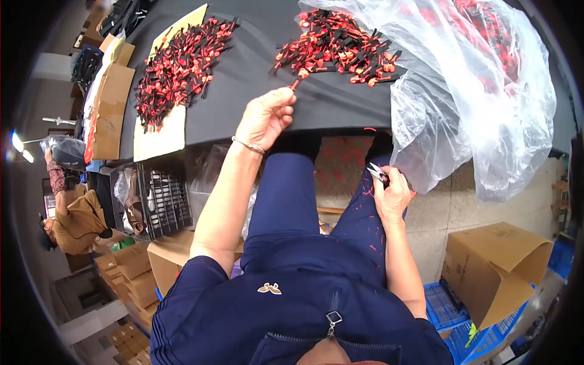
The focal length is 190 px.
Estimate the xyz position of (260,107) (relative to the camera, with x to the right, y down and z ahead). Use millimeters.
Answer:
(-59, -110, 267)

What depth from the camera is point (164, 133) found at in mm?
415

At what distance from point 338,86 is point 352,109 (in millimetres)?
53

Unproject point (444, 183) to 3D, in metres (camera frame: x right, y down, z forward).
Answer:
(0.928, 0.025, 0.924)

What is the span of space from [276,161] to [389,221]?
0.302m

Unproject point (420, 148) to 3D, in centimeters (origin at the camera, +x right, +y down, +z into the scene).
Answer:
(23.4, -6.0, 30.2)

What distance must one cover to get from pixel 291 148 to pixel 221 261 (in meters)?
0.340

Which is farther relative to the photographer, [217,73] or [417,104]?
[217,73]

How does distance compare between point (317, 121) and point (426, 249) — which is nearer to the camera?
point (317, 121)

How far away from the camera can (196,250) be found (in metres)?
0.276

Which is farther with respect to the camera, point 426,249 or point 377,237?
point 426,249

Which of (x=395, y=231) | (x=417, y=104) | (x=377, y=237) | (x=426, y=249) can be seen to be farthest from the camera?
(x=426, y=249)

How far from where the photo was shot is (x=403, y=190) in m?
0.347

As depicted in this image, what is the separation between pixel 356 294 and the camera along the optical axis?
222 millimetres

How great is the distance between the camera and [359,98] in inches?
12.11

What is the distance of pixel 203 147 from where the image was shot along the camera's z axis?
82.1cm

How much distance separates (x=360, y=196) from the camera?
0.445 m

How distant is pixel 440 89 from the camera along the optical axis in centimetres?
25.8

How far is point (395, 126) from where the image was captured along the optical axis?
0.915 ft

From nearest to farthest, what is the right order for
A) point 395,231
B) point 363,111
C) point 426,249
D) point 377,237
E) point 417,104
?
1. point 417,104
2. point 363,111
3. point 395,231
4. point 377,237
5. point 426,249

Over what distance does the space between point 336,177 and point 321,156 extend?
5.75 inches

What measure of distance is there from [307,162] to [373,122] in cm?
20.5

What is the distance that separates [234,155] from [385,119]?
0.880 feet
